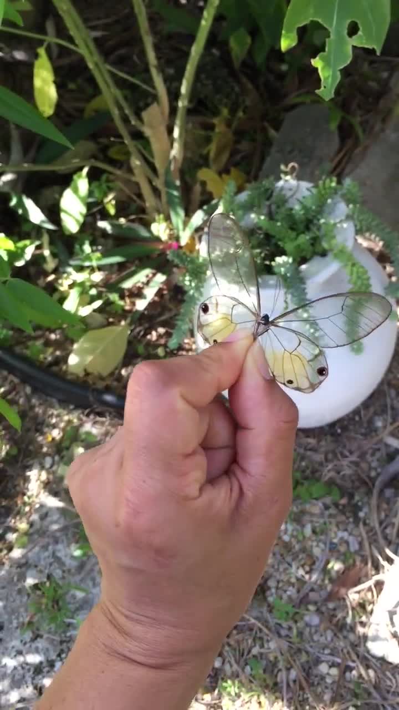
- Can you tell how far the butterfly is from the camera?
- 33.7 cm
